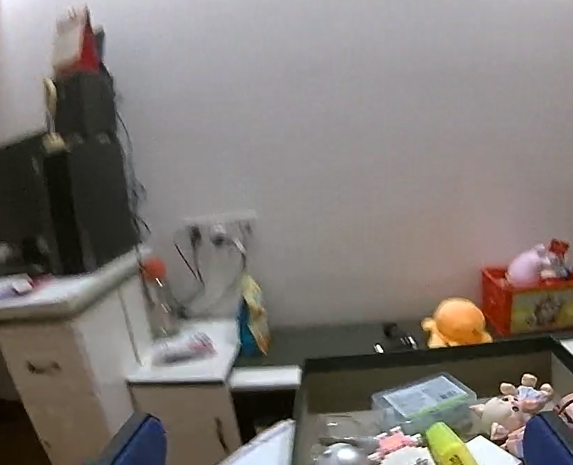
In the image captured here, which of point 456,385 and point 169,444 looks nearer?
point 456,385

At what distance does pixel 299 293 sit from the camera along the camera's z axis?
140.4cm

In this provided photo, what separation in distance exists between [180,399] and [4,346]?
519 mm

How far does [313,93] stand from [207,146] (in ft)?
1.20

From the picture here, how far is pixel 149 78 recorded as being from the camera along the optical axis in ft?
4.36

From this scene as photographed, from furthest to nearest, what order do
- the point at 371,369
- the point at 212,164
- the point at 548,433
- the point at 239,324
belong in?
the point at 212,164, the point at 239,324, the point at 371,369, the point at 548,433

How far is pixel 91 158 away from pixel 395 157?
90.9 cm

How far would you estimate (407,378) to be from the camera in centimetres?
40.9

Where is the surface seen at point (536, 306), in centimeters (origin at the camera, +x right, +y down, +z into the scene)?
(74.1, 20.5, 111.4)

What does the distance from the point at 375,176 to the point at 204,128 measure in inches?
22.08

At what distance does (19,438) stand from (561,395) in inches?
77.70

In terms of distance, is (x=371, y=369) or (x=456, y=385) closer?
(x=456, y=385)

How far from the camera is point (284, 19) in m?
1.26

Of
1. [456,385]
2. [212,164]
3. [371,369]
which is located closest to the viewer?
[456,385]

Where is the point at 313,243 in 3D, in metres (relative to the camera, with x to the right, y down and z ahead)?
(0.086, 0.035, 1.371)

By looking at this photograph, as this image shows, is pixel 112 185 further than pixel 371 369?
Yes

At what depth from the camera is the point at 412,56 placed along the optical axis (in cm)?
123.8

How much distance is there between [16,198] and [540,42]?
1.84 meters

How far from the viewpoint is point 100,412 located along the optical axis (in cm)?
95.5

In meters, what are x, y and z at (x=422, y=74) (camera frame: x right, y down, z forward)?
(0.410, -0.508, 1.246)

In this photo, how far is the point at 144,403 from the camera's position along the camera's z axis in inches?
43.51

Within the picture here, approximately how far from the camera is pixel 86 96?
1105 millimetres

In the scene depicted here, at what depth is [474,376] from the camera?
15.68 inches
